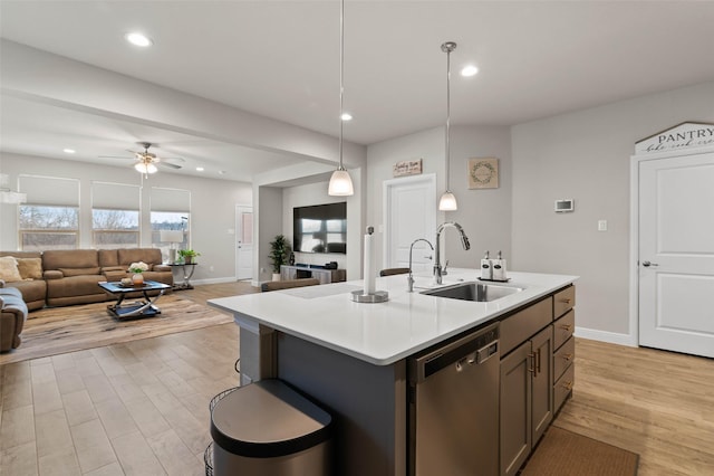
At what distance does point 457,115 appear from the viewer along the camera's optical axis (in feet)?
13.4

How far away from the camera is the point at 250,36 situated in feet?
8.21

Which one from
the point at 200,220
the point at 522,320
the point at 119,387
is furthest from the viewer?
the point at 200,220

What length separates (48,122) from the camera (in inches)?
169

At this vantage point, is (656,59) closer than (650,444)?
No

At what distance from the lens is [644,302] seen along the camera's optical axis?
3533mm

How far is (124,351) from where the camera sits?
11.3ft

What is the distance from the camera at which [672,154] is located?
3.37m

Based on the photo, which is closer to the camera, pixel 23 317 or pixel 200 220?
pixel 23 317

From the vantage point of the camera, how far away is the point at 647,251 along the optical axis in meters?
3.51

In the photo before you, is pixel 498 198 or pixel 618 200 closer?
pixel 618 200

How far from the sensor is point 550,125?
4105mm

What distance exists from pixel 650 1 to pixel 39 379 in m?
5.30

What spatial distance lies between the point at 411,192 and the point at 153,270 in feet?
17.7

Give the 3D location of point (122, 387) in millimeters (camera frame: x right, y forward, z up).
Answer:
(-1868, 2652, -1184)

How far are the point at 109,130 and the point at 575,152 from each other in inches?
236

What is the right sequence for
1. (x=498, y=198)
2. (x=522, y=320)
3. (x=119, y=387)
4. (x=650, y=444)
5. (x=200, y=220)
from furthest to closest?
(x=200, y=220) → (x=498, y=198) → (x=119, y=387) → (x=650, y=444) → (x=522, y=320)

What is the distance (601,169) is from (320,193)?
517cm

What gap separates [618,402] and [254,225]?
7232mm

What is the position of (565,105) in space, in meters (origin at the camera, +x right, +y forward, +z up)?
(2.35, 3.76, 1.49)

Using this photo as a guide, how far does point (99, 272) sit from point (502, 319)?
23.8 ft

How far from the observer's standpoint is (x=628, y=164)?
361 cm

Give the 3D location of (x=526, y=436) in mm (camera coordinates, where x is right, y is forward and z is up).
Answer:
(865, 1707, -1014)
